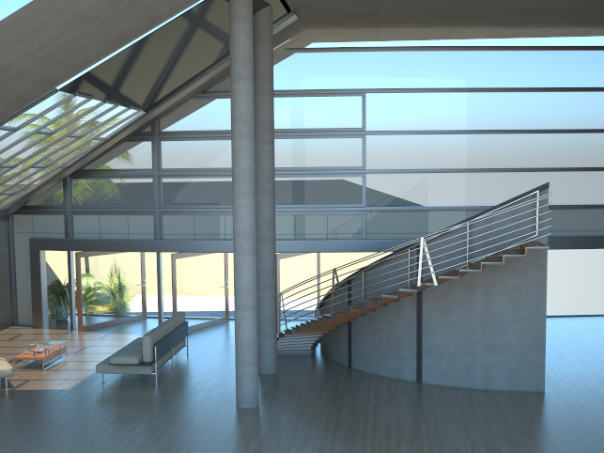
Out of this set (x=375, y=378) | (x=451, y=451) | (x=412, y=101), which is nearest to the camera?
(x=451, y=451)

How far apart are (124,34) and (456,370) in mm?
8004

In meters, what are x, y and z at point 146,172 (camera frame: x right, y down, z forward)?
(-3.76, -1.30, 20.14)

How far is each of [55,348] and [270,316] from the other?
15.8 ft

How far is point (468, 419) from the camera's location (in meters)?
12.9

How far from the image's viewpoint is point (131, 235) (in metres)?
20.4

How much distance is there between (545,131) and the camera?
19674 mm

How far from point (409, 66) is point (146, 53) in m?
7.36

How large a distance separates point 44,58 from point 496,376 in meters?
9.07

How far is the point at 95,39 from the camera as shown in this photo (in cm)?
1242

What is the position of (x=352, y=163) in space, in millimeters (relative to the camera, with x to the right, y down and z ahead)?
(1190, -1483, 19596)

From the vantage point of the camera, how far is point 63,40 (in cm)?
1175

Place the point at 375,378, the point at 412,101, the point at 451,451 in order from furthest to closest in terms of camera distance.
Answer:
the point at 412,101, the point at 375,378, the point at 451,451

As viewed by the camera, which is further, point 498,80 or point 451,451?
point 498,80

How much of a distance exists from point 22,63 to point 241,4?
11.6 feet

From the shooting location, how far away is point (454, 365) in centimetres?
1480

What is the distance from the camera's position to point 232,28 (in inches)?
523

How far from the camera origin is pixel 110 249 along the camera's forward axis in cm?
2024

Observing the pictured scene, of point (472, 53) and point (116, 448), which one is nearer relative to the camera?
point (116, 448)

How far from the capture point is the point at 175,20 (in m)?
13.4

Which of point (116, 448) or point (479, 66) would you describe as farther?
point (479, 66)

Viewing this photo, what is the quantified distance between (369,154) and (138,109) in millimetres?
5418

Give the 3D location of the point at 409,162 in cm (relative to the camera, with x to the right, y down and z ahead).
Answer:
(251, -150, 1958)
